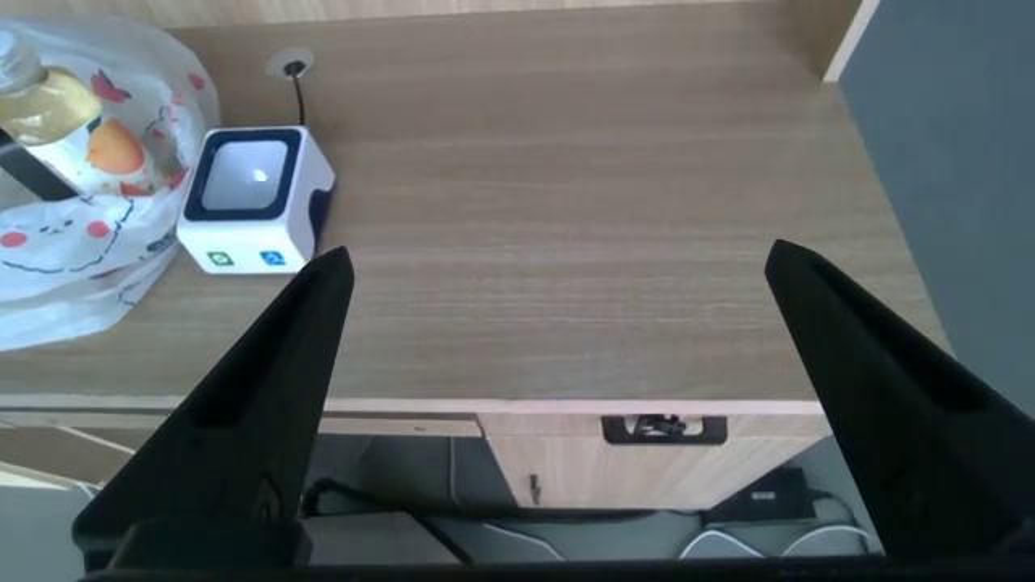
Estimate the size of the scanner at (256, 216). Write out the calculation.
Physical size ~ 12.6 cm
Endpoints: (256, 126), (256, 274)
Size in the image = 274 - 126 = 148 px
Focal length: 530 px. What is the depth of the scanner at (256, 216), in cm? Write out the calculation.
Distance = focal length * physical size / size in the image = 530 * 12.6 / 148 = 45.1 cm
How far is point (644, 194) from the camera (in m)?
0.470
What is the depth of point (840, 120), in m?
0.512
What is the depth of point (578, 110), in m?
0.534
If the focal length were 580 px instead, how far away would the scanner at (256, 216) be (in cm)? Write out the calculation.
Distance = focal length * physical size / size in the image = 580 * 12.6 / 148 = 49.4 cm
